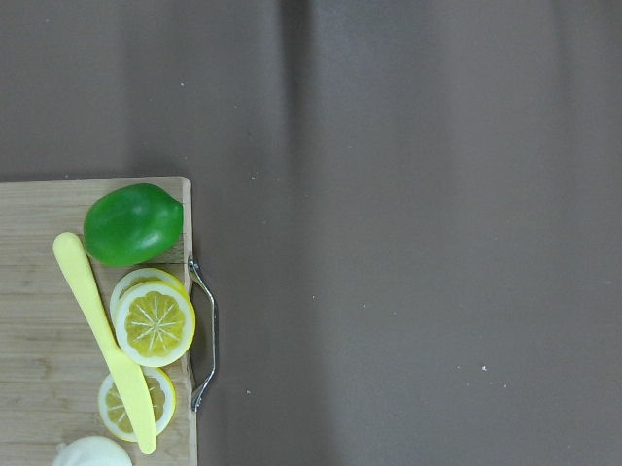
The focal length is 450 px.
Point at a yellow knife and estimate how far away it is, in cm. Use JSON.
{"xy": [126, 373], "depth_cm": 32.4}
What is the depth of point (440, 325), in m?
0.33
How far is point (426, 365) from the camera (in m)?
0.33
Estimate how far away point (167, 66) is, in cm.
34.9
